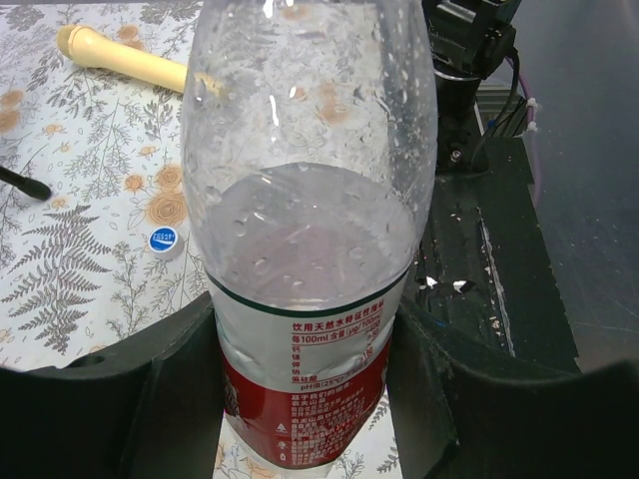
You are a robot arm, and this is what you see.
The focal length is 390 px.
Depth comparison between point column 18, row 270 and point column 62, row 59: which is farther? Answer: point column 62, row 59
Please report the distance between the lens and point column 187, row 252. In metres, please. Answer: 0.381
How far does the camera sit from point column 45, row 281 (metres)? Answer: 0.371
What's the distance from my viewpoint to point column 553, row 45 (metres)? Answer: 0.516
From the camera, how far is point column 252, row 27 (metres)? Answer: 0.072
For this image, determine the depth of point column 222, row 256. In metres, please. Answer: 0.081
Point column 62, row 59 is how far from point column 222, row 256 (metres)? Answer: 0.607
